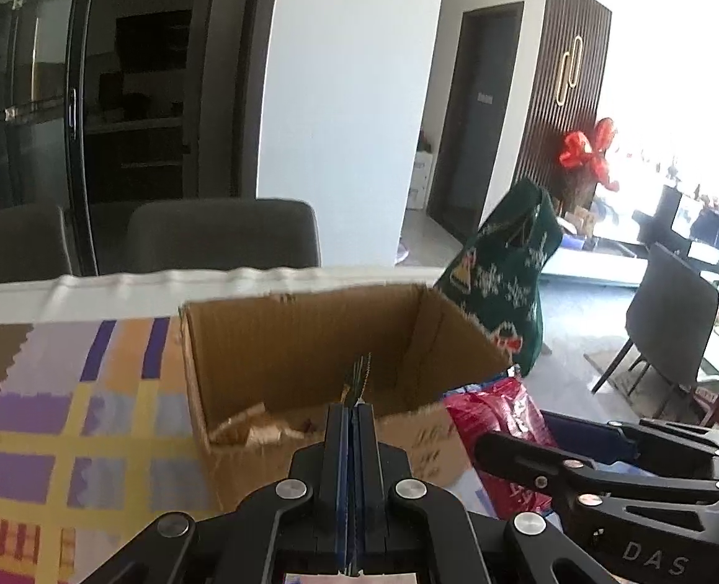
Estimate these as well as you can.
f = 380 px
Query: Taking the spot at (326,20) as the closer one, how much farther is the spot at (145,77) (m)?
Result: about 1.52 metres
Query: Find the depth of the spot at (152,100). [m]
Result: about 2.69 metres
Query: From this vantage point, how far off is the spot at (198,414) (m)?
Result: about 0.19 metres
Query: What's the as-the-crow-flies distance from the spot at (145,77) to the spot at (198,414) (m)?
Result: about 3.57 metres
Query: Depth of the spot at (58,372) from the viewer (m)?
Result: about 0.37 metres
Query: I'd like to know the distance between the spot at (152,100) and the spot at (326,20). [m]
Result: about 2.47 metres
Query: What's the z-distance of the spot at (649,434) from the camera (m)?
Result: about 0.13 metres
